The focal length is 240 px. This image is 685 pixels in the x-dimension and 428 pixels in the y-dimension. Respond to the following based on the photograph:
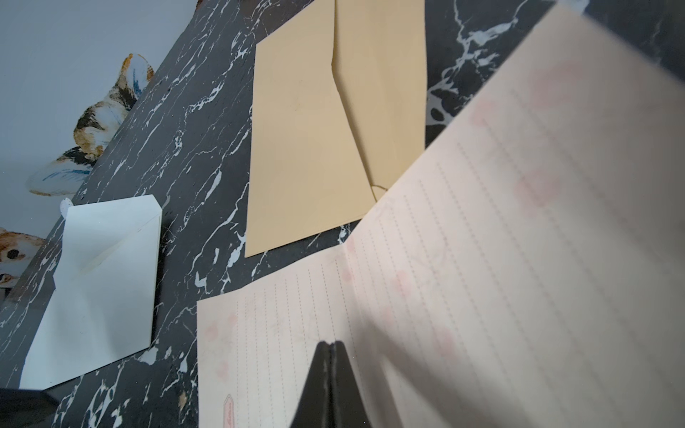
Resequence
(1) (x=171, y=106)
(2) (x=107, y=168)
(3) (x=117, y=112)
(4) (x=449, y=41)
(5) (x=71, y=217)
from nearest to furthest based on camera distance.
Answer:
(4) (x=449, y=41)
(5) (x=71, y=217)
(1) (x=171, y=106)
(2) (x=107, y=168)
(3) (x=117, y=112)

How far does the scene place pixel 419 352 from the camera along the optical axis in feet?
0.282

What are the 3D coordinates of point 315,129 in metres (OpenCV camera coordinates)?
(-0.011, -0.056, 0.164)

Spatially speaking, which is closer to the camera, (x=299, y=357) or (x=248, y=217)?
(x=299, y=357)

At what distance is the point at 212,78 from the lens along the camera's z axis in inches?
11.00

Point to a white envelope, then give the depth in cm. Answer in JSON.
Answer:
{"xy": [100, 281], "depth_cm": 24.0}

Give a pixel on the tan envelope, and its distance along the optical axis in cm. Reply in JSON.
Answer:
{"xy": [307, 148], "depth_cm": 16.2}

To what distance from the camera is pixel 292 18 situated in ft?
0.754

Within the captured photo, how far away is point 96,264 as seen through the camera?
257mm

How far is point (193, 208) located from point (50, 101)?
1.395 ft

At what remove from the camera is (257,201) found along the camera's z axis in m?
0.170

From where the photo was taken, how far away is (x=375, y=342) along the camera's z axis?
0.096 metres

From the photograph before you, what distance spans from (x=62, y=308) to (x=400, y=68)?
1.313ft

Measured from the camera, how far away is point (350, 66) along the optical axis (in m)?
0.166

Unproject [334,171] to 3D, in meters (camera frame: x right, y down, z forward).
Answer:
(0.001, -0.025, 0.144)

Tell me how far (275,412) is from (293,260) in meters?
0.067

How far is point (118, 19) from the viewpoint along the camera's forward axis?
407mm

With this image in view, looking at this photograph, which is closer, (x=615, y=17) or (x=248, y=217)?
(x=615, y=17)
